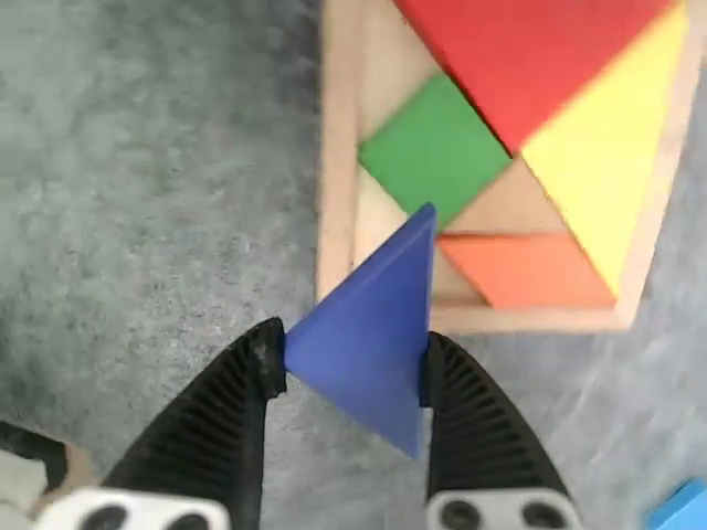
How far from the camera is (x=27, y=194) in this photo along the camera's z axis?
0.147 m

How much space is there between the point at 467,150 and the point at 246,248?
78 mm

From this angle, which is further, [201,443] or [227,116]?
[227,116]

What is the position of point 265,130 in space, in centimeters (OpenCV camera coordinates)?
(-3.0, -4.1, 15.3)

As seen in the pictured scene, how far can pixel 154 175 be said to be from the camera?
0.497ft

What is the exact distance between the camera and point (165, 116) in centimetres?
14.7

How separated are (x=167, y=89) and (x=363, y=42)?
5.9 cm

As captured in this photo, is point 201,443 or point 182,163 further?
point 182,163

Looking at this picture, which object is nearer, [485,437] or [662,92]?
[485,437]

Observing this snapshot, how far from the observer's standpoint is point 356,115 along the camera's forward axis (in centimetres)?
15.0

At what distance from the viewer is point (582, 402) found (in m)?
0.210

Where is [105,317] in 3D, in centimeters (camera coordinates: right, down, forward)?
(-8.4, 1.7, 16.2)

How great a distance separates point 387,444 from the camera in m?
0.199

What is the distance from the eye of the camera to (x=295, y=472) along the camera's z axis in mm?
194

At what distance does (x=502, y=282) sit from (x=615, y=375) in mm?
78

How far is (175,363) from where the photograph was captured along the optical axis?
0.562 feet

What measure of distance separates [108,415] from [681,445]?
0.244 meters

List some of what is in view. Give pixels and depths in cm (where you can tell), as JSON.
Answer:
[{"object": "green square", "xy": [435, 149], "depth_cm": 15.6}, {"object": "tray", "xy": [338, 166], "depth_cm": 15.2}, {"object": "dark blue triangle", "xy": [376, 310]}]
